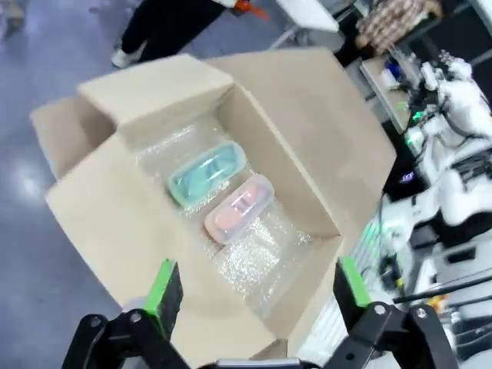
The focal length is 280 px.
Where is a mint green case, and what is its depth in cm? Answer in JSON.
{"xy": [206, 174], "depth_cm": 45.8}
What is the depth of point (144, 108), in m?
0.366
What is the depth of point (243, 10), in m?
2.525
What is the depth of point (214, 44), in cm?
204.6
